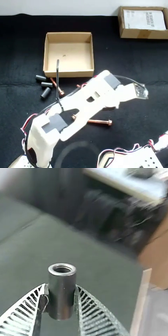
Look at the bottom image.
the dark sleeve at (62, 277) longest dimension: 1.6 inches
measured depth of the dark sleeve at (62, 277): 4.7 inches
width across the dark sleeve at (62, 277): 0.7 inches
